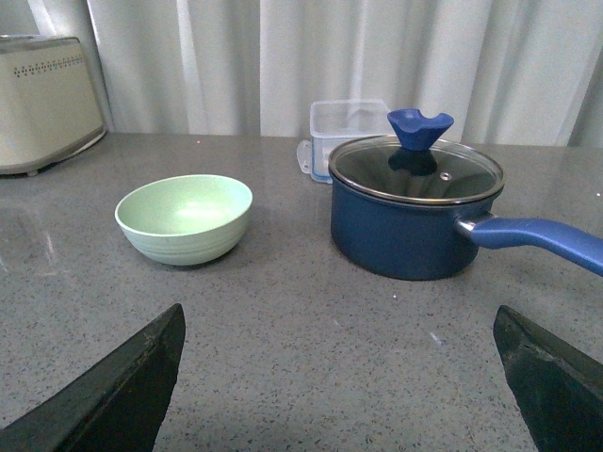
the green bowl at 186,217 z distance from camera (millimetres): 427
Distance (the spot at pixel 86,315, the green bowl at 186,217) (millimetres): 152
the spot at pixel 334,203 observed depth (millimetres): 377
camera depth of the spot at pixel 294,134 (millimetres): 740
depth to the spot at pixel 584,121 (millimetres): 701
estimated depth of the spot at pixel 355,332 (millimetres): 296
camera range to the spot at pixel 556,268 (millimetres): 369
